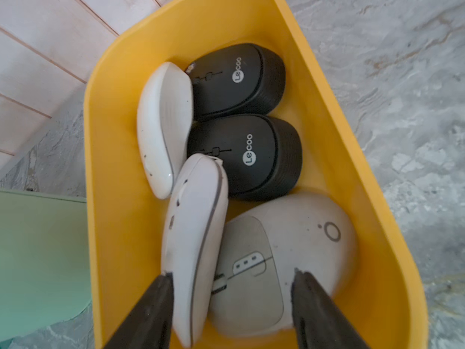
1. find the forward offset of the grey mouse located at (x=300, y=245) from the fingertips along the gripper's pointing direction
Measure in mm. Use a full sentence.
In the gripper's forward direction, the gap from the tips to the grey mouse located at (x=300, y=245) measures 33 mm.
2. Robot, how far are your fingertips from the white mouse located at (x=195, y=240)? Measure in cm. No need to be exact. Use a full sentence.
The distance separating the white mouse located at (x=195, y=240) from the fingertips is 4 cm.
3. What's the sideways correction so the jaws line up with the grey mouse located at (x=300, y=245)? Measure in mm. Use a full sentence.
Measured left/right from the fingertips, the grey mouse located at (x=300, y=245) sits 36 mm right.
